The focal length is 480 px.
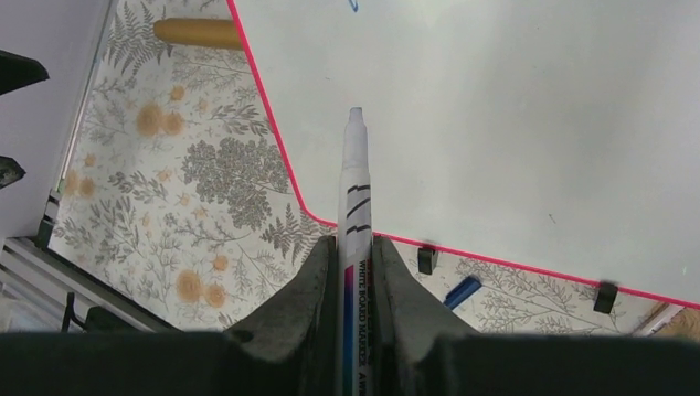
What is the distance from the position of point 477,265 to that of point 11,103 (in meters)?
0.66

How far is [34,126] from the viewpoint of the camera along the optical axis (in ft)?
2.32

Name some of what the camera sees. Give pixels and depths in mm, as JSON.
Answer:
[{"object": "white marker", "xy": [354, 195], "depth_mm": 145}]

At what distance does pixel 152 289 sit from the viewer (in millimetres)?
607

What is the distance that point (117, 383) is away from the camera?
3.2 cm

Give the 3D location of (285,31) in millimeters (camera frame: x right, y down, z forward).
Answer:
(-46, -118, 337)

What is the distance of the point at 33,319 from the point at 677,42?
0.81 m

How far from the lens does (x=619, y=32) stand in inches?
9.45

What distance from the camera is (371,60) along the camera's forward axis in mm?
323

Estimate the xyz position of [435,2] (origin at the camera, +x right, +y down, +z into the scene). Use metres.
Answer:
(0.050, -0.114, 0.274)

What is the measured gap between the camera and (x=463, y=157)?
13.70 inches

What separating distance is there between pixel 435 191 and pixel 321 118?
0.11 m

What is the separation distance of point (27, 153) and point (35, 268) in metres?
0.17

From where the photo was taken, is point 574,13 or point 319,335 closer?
point 319,335

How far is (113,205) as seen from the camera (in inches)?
25.21

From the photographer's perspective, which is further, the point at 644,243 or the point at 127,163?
the point at 127,163

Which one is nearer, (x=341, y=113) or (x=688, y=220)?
(x=688, y=220)

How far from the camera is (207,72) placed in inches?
22.94
